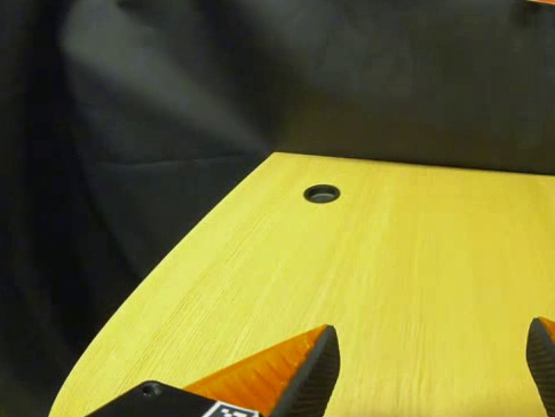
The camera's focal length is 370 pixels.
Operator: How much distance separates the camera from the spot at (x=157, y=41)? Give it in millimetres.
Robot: approximately 538 millimetres
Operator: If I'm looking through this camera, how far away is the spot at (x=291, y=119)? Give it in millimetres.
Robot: approximately 573 millimetres
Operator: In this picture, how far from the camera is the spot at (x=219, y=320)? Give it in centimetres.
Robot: approximately 33.2 centimetres
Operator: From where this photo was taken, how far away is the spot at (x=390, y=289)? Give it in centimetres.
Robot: approximately 33.7 centimetres
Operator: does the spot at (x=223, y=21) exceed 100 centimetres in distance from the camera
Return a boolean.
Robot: false
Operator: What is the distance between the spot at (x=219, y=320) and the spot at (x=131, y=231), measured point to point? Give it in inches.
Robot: approximately 20.8 inches
